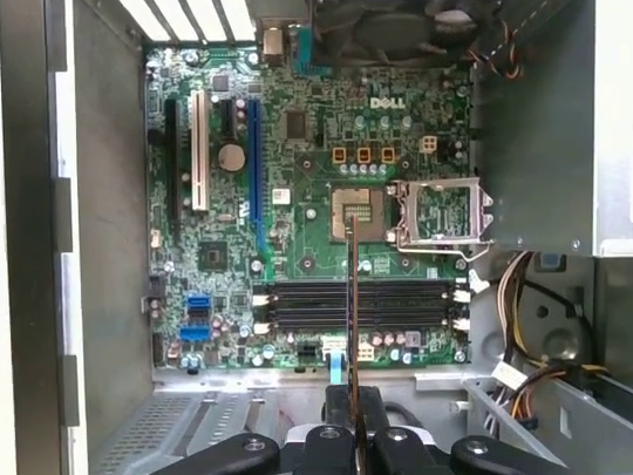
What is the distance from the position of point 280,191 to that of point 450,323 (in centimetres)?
16.4

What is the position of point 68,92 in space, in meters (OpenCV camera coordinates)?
(-0.107, -0.063, 0.202)

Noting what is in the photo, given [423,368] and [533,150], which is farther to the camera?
[423,368]

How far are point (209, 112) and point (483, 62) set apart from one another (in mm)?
209

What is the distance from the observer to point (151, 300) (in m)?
0.347

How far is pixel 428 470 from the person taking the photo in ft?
0.303

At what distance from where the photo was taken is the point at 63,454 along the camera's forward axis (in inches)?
8.01

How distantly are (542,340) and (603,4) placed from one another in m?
0.254

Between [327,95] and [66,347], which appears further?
[327,95]

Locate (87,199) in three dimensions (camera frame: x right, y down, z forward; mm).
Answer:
(-131, -21, 266)

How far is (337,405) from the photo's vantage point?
5.73 inches

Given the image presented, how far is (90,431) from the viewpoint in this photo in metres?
0.258

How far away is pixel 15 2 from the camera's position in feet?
0.641

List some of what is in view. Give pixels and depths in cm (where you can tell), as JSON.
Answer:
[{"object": "fan", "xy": [397, 18], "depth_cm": 23.8}, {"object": "ram", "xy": [351, 312]}]

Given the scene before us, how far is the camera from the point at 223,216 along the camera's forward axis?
0.352 m

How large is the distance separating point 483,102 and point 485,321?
0.564 feet

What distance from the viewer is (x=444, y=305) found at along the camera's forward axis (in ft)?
1.161

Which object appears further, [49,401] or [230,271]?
[230,271]
